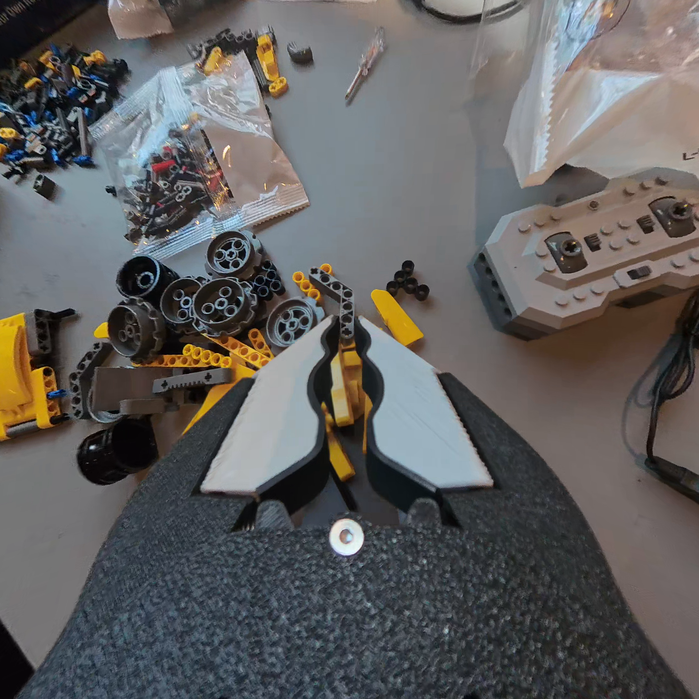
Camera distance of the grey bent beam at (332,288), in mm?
163 mm.
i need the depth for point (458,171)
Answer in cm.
19.3 cm.
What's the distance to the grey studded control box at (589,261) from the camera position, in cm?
13.4 cm.
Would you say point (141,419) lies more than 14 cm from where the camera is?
Yes.
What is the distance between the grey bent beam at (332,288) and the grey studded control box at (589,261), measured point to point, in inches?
4.8 in.
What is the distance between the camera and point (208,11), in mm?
255 mm.
